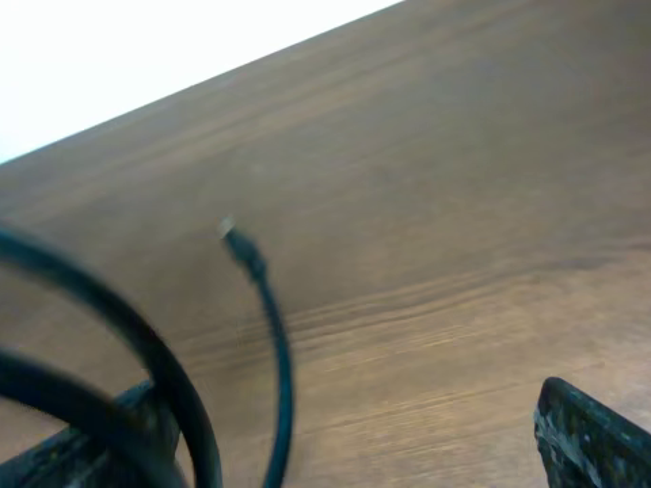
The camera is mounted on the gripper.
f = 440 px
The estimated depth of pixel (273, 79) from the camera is 23 in.
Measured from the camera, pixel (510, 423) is 12 in away.
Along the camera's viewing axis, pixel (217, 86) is 24 in out.
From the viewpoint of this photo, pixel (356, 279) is 16 in away.
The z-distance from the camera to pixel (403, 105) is 19 in.
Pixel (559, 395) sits 3 in from the camera.
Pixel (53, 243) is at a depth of 23 in.
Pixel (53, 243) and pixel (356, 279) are 16 in apart.
